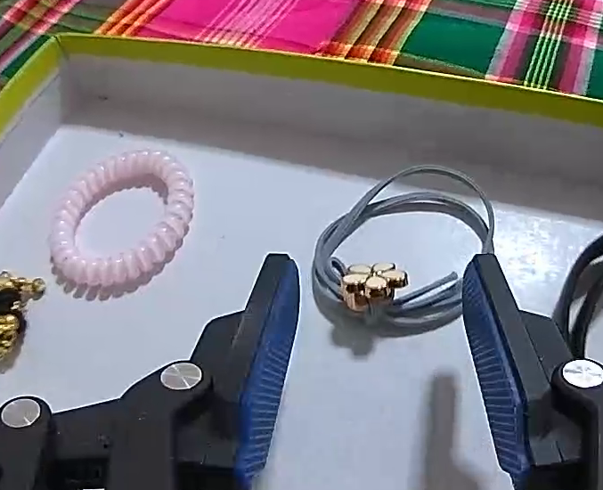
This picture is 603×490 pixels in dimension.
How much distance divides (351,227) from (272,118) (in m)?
0.05

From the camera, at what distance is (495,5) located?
214mm

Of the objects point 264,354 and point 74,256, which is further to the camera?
point 74,256

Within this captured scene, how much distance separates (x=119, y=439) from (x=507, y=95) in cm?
13.7

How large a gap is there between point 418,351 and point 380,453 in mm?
30

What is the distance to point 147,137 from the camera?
8.10 inches

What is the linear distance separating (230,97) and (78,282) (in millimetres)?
84

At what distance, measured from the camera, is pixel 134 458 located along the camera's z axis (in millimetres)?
70

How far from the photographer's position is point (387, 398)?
0.14 meters

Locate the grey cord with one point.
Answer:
[406,249]

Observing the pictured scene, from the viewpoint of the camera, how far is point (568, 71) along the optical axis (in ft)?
0.61

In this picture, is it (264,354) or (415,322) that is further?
(415,322)

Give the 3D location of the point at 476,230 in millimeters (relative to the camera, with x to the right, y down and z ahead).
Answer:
(52, -4, 160)

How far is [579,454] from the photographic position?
0.07m

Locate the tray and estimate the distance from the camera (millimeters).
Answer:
(424, 84), 158 millimeters

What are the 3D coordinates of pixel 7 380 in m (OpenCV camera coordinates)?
(-0.098, 0.049, 0.161)

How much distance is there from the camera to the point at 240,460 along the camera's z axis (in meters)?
0.08

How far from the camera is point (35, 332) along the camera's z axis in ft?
0.55

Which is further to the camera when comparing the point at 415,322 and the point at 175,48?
the point at 175,48
